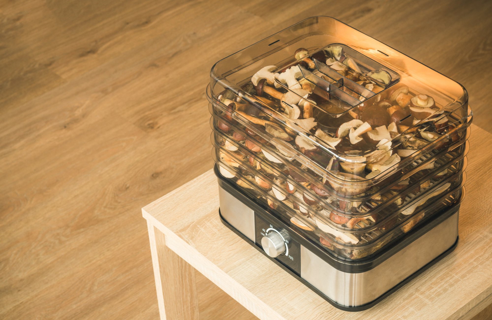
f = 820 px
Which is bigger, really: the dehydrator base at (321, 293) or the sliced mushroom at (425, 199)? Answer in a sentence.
That would be the dehydrator base.
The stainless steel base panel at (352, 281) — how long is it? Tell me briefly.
around 340 mm
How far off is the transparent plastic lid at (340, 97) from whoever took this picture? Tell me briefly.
About 1180 mm.
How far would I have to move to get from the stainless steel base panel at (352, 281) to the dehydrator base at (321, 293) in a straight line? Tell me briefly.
About 77 mm apart.
